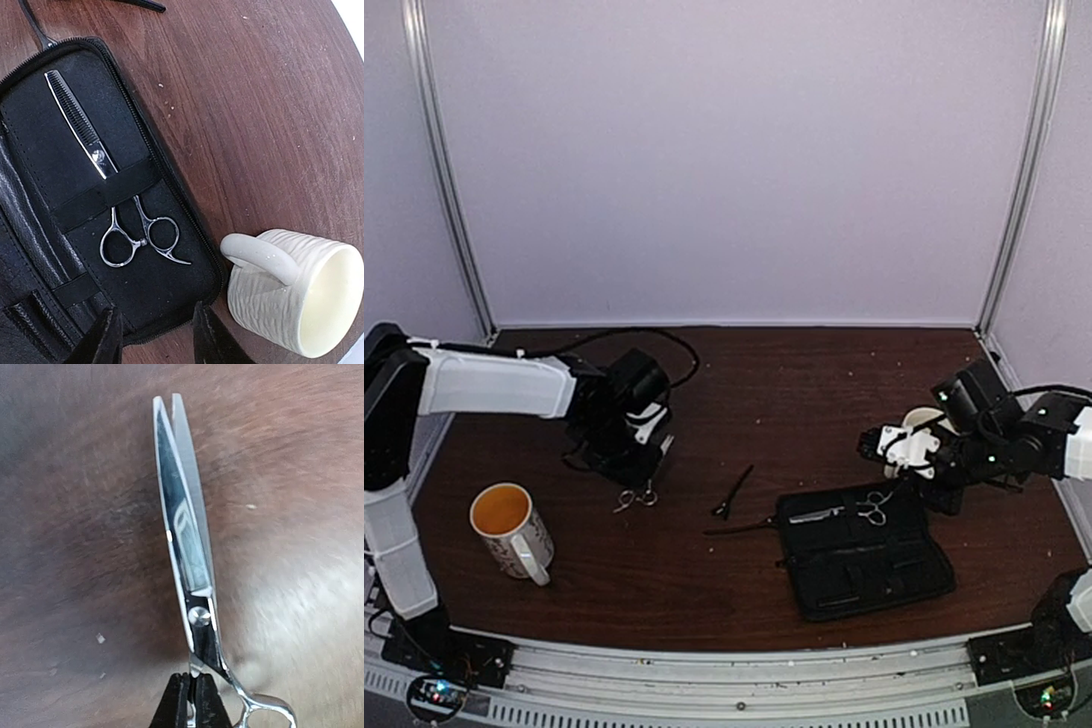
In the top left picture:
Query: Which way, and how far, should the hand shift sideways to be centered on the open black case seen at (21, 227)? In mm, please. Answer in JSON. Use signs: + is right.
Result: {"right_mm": -92}
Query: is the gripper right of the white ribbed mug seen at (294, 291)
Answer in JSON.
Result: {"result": false}
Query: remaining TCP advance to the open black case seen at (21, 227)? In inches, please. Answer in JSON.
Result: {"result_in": 2.7}
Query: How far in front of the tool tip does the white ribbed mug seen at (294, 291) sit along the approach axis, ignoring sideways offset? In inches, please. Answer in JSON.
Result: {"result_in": 1.4}
